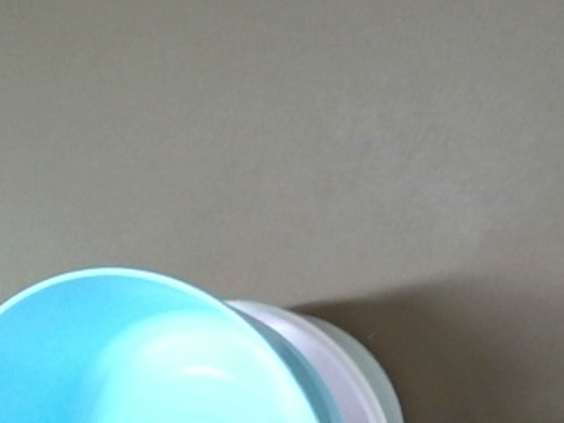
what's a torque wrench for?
It tightens a bolt or nut to a set torque so it isn't too loose or too tight.
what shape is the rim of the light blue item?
round, a circular curve
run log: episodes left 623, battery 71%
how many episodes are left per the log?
623 episodes
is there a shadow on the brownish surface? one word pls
Yes
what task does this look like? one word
Stacking
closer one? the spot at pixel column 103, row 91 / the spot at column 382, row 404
The spot at column 382, row 404
